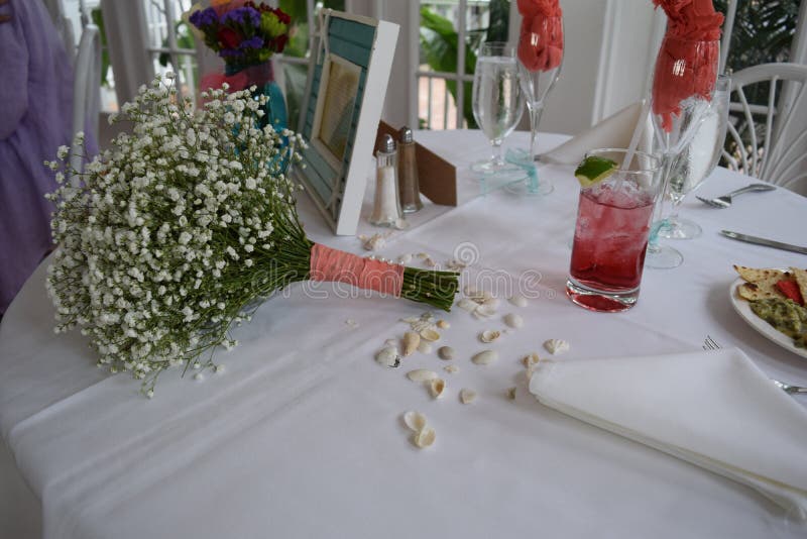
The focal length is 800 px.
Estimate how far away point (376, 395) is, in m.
0.606
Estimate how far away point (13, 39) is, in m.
1.358
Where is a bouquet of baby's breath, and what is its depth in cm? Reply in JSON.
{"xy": [192, 235], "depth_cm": 61.5}
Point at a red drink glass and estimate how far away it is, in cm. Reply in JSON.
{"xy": [612, 232], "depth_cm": 68.7}
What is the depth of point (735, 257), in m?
0.786
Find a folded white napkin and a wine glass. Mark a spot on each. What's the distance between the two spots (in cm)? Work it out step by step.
Folded white napkin: at (603, 136), depth ≈ 101.6 cm
Wine glass: at (679, 116), depth ≈ 72.8 cm
Difference across the image ≈ 3.0 cm
Depth difference = 101.6 - 72.8 = 28.8 cm
Total distance = sqrt(difference across the image^2 + depth difference^2) = sqrt(3.0^2 + 28.8^2) = 29.0 cm
